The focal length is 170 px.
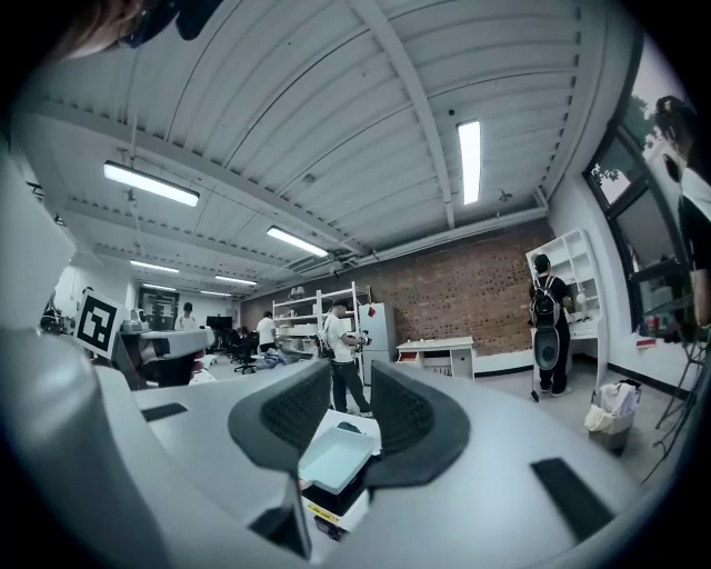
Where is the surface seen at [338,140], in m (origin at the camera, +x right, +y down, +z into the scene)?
(-0.149, -1.445, 1.414)

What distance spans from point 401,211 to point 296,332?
3.669 metres

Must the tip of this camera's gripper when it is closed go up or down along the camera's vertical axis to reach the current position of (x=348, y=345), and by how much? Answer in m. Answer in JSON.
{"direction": "down", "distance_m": 0.721}

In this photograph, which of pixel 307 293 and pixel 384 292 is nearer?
pixel 384 292

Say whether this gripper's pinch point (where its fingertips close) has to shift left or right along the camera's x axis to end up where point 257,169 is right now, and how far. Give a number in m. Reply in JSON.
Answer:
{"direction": "left", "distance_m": 1.111}

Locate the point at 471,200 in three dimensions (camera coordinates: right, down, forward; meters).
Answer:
(1.568, -1.080, 1.825)

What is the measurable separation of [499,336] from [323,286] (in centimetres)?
419.8

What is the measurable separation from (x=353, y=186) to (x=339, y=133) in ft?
2.532

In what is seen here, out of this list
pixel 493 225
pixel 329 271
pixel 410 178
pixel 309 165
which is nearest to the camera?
pixel 309 165

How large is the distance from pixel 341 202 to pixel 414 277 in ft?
6.722

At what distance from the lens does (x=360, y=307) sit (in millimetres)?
3216

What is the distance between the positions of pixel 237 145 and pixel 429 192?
2544mm

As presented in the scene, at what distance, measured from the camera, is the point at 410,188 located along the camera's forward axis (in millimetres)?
2148

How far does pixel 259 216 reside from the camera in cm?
242.4

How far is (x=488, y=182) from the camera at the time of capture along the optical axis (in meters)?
1.906

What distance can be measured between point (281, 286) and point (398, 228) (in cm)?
377.6

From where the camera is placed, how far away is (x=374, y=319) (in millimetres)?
3016

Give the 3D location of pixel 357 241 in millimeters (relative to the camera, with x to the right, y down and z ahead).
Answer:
(92, -893, 3638)

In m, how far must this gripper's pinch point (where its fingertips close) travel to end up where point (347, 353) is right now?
2.016

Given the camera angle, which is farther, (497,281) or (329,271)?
(329,271)

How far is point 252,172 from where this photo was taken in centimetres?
161.8

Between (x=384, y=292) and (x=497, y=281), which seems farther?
(x=384, y=292)

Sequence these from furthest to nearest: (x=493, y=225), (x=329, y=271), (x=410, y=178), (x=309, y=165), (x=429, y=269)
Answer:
(x=329, y=271), (x=429, y=269), (x=493, y=225), (x=410, y=178), (x=309, y=165)

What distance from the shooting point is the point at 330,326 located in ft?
6.610

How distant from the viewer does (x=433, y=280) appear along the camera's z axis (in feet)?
10.251

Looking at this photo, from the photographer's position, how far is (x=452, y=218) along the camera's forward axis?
2553mm

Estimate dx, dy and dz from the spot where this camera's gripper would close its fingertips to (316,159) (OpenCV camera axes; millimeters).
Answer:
(-405, -1427, 1510)
